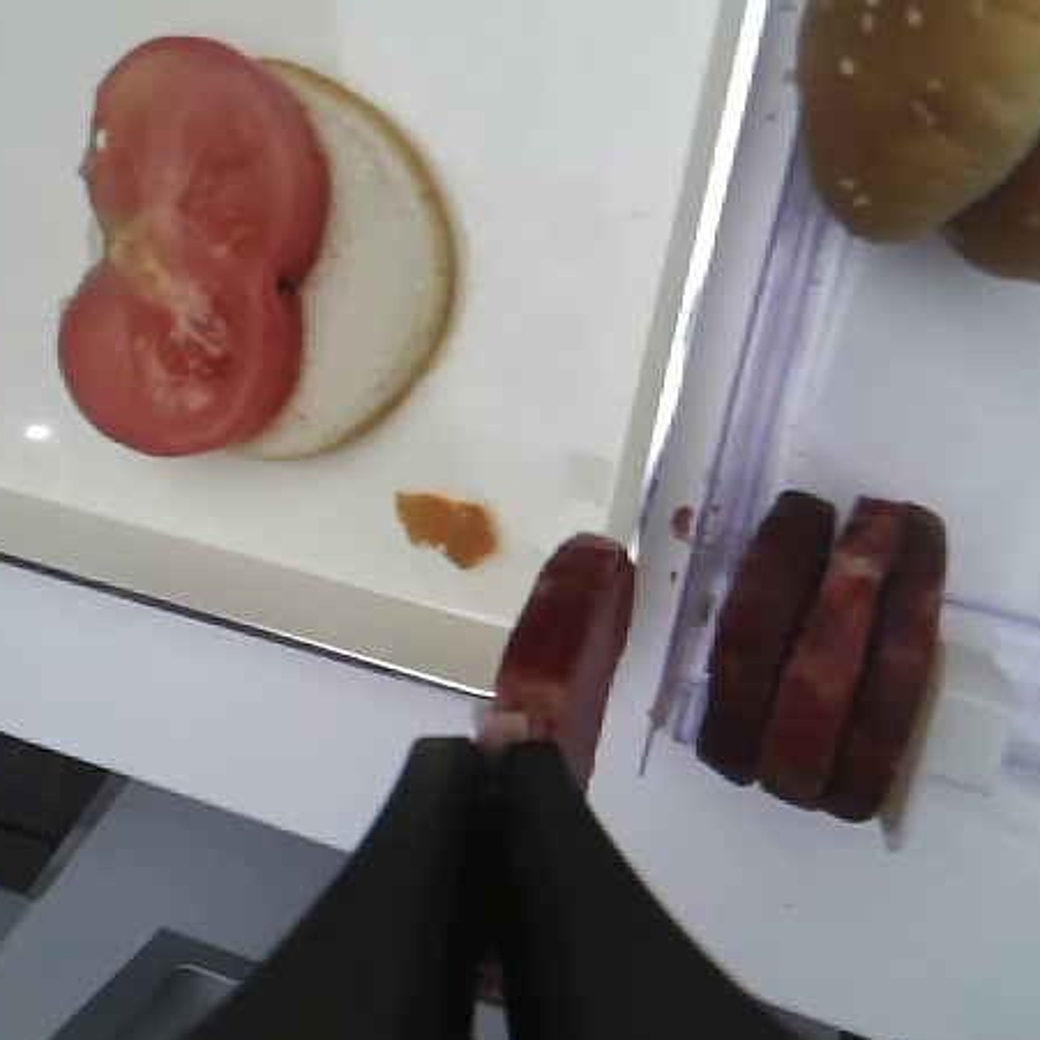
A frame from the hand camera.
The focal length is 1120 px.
Give me the width of the tomato slice located at [178, 367], please.
Options: 80 mm | 39 mm
39 mm
What is the longest measurement of the tomato slice located at [178, 367]?
Options: 57 mm | 271 mm | 125 mm
57 mm
Which object has the greater depth, the sesame bun located at [928, 93] or the tomato slice located at [178, 367]?
Options: the sesame bun | the tomato slice
the tomato slice
Give me the direct distance from the sesame bun located at [928, 93] to the tomato slice located at [178, 367].
Options: 737 mm | 165 mm | 1558 mm | 349 mm
165 mm
